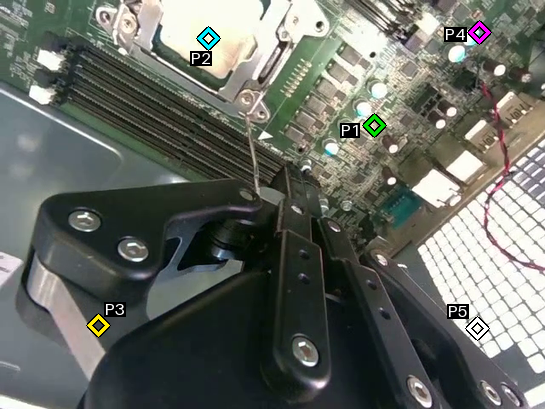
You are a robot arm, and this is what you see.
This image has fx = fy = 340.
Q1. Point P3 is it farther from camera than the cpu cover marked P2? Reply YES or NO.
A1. NO.

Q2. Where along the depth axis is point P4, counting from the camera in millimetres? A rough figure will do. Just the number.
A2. 164

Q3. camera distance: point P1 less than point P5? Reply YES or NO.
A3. NO.

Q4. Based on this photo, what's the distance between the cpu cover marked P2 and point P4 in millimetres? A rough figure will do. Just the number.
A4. 133

